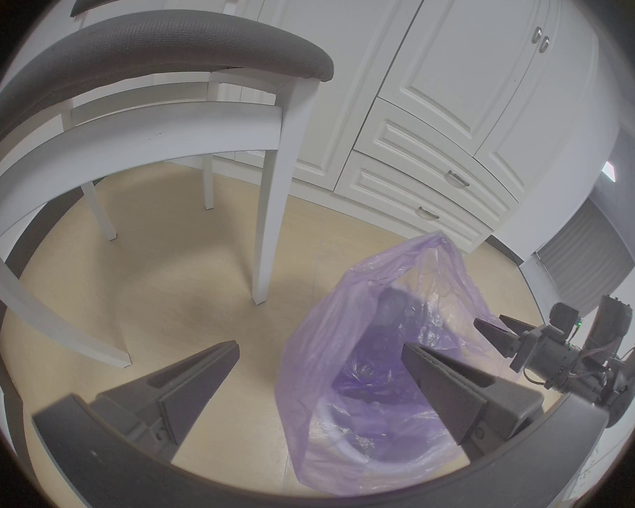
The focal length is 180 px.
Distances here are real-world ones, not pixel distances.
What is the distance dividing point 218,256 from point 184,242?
11.5 cm

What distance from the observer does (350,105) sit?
439mm

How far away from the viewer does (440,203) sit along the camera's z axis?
2.055ft

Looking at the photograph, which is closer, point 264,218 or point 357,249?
point 264,218

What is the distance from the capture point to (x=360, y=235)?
0.699 m

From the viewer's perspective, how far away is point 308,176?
2.106 ft

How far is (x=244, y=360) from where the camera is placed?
0.319m

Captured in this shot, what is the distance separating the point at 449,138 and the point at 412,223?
37.5 cm

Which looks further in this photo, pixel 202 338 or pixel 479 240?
pixel 479 240

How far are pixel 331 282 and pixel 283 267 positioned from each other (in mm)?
142

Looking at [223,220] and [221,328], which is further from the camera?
[223,220]

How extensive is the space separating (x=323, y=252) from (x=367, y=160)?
35.0cm

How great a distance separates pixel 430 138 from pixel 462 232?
0.483 metres

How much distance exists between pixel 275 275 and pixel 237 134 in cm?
38.6

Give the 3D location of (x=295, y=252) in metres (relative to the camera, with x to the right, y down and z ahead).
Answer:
(-0.067, -0.006, 0.542)

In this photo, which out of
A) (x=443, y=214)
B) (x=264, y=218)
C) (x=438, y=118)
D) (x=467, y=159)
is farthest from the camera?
(x=443, y=214)

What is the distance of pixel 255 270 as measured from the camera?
0.311 metres

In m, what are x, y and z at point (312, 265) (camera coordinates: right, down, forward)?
(-0.014, 0.034, 0.530)

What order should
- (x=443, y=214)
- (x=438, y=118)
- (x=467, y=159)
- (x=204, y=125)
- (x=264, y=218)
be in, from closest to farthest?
(x=204, y=125) < (x=264, y=218) < (x=438, y=118) < (x=467, y=159) < (x=443, y=214)

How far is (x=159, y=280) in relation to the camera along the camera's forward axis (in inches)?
13.70

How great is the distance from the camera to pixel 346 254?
0.603 meters

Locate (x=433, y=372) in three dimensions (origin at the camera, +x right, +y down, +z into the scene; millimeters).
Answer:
(50, 51, 60)

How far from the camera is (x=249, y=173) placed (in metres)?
0.658
